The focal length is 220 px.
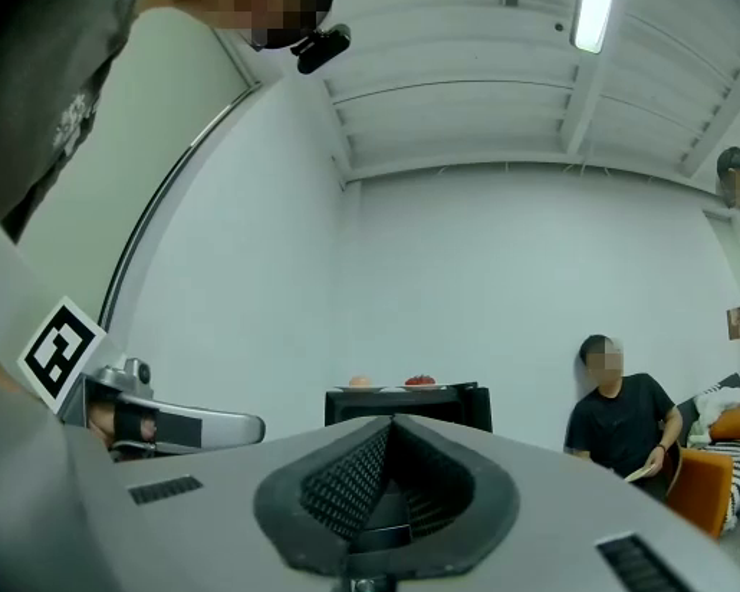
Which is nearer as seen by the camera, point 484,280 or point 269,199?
point 269,199

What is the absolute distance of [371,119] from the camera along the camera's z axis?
4.675ft

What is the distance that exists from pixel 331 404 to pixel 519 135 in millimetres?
2181

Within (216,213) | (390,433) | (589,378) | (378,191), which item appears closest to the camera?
(390,433)

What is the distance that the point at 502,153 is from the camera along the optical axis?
1320 millimetres

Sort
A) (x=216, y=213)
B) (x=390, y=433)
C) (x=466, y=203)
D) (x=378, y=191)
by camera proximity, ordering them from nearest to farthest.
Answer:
(x=390, y=433)
(x=216, y=213)
(x=466, y=203)
(x=378, y=191)

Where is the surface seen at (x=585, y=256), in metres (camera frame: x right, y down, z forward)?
(1.412, -0.289, 1.027)

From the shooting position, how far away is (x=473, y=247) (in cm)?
130.7

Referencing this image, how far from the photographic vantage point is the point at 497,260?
122.3 centimetres

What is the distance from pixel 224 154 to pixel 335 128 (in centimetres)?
108.7

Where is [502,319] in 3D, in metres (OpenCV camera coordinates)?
(0.753, 0.131, 1.097)

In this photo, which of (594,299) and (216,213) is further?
(594,299)

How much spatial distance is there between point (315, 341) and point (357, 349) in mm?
285

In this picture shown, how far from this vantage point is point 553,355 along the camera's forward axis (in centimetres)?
92.5

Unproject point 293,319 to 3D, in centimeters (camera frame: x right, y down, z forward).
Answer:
(-35.6, 10.8, 99.4)

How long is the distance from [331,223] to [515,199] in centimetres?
136.3

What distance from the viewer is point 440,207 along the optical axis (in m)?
1.50

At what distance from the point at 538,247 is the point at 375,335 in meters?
1.21

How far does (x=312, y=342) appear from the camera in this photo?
3.671 feet

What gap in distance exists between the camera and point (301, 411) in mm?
923

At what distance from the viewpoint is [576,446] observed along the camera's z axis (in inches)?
24.90

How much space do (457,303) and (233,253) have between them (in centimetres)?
113.5

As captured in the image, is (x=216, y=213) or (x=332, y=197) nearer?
(x=216, y=213)
